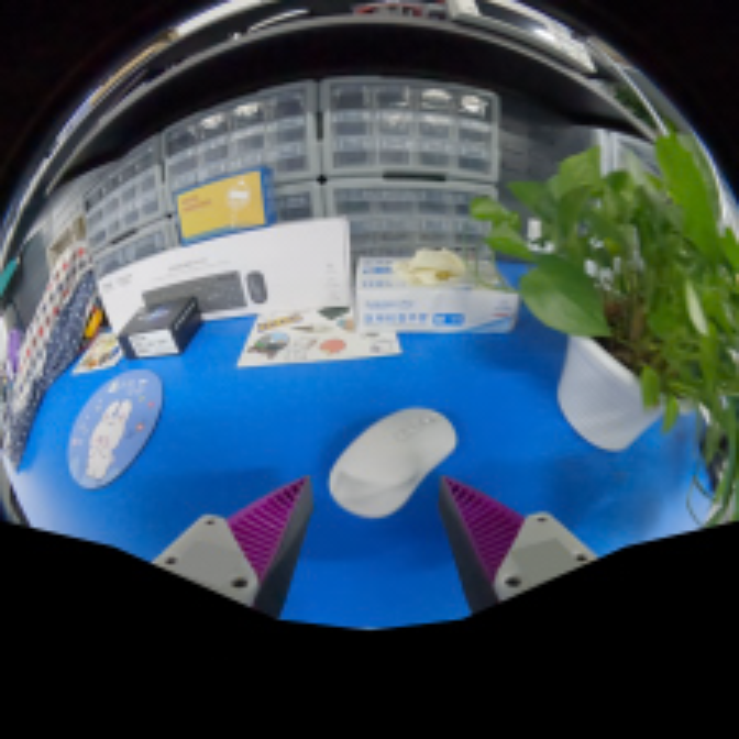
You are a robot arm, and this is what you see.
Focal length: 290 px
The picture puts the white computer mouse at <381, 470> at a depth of 198 millimeters.
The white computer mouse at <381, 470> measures 53 millimeters across.
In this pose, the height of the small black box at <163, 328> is 53 millimeters.
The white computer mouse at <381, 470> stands 35 millimeters high.
